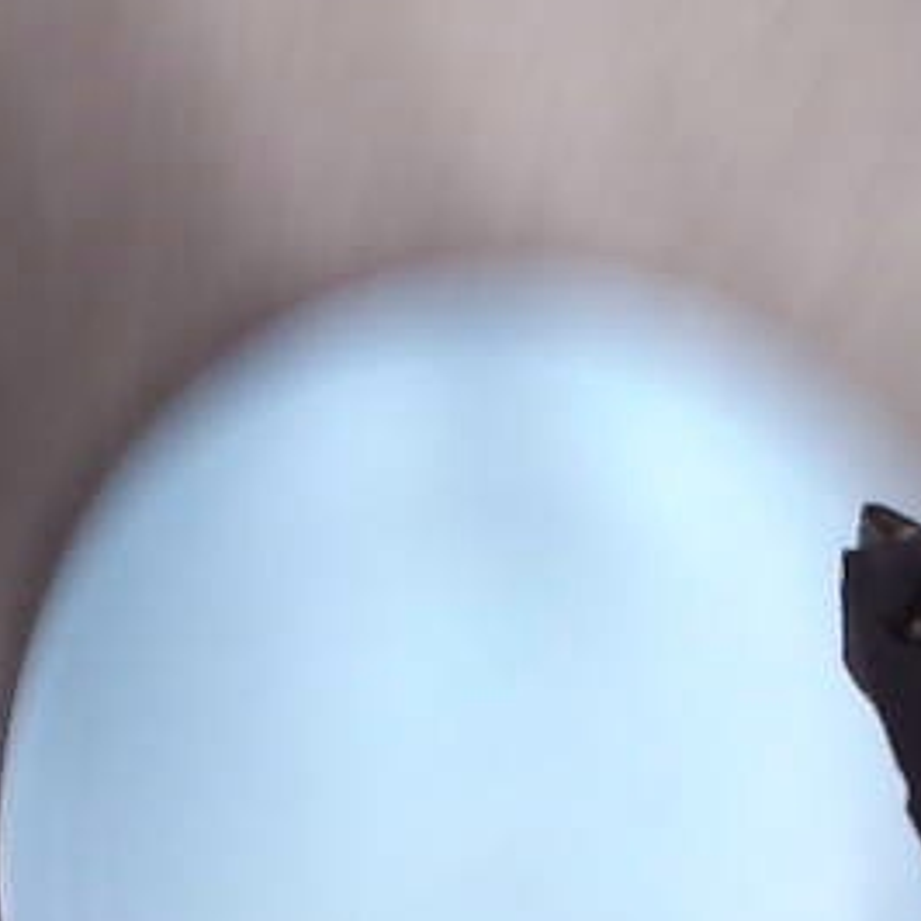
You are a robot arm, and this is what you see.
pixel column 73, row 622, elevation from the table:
2.1 centimetres
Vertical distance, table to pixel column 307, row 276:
0.0 centimetres
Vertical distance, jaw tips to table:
21.1 centimetres
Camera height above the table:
34.3 centimetres
